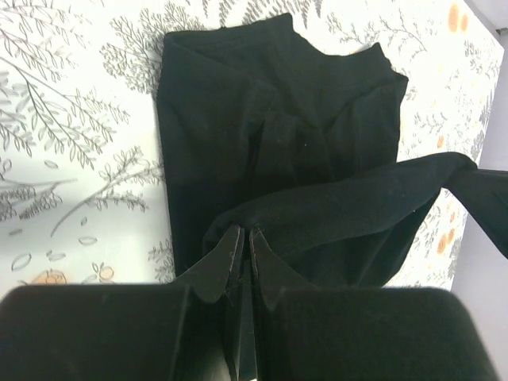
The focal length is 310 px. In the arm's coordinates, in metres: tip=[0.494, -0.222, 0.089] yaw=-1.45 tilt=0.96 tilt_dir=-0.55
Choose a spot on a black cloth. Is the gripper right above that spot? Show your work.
Black cloth: pixel (279, 130)
Where the gripper would land: (179, 208)
Gap right in the picture ≈ 0.074 m
Gap up in the picture ≈ 0.049 m
Picture right, in the arm's axes = (cos(yaw), sin(yaw)) = (cos(-1.45), sin(-1.45)) = (0.121, -0.993)
Picture up, in the arm's axes = (-sin(yaw), cos(yaw)) = (0.993, 0.121)
Move = gap right × picture right + gap up × picture up = 0.074 × (0.121, -0.993) + 0.049 × (0.993, 0.121) = (0.058, -0.068) m
Goal = tip + move = (0.494, -0.222) + (0.058, -0.068) = (0.552, -0.290) m
Distance to move = √(0.058² + (-0.068)²) = 0.089 m
Lined up (within 0.02 m)? 0.089 ≥ 0.02, so no
